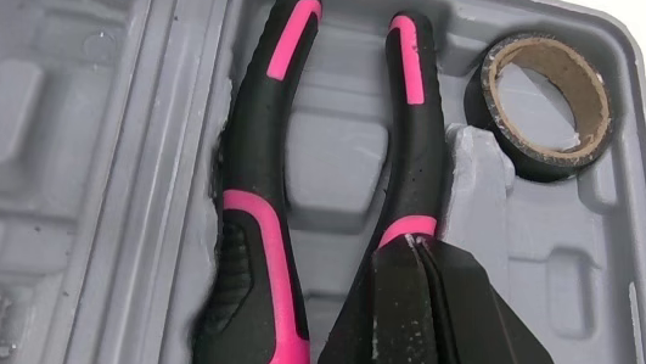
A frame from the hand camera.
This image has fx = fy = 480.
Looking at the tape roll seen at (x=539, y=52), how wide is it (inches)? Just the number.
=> 1.6
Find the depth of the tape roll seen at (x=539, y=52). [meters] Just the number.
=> 0.136
